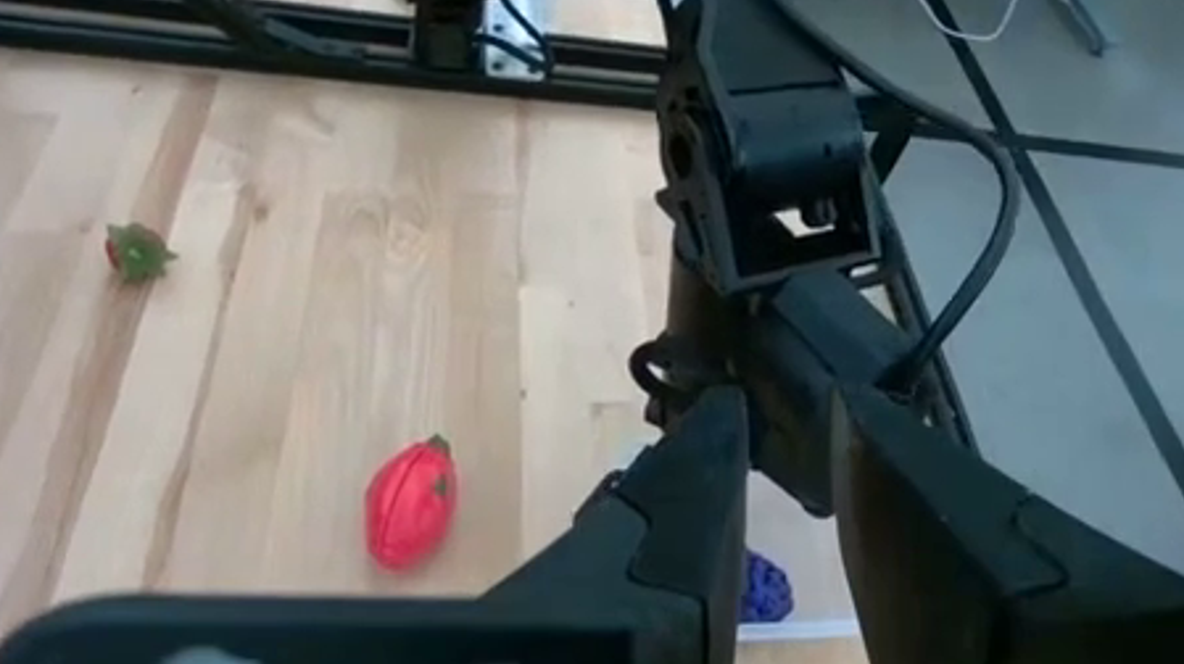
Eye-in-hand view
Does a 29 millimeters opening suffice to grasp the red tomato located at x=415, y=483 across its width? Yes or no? No.
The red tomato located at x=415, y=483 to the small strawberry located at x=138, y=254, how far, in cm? I'd say 24.3 centimeters.
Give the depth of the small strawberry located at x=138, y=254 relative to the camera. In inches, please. Close to 20.9 inches.
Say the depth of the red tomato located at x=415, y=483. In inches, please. It's about 18.4 inches away.
